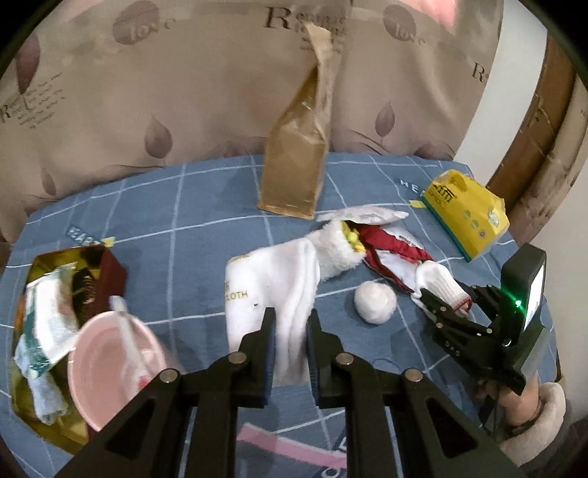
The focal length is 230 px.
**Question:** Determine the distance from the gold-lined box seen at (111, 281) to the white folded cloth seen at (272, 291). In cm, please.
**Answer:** Approximately 19.9 centimetres

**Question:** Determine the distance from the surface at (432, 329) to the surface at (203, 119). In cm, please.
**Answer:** Approximately 45.5 centimetres

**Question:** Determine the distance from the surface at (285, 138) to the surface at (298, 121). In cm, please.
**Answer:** Approximately 2.4 centimetres

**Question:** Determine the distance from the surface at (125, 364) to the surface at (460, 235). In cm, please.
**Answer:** Approximately 47.6 centimetres

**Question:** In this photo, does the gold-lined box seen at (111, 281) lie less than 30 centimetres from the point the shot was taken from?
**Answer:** Yep

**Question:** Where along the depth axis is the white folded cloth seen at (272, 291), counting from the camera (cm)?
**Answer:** Approximately 12.1 centimetres

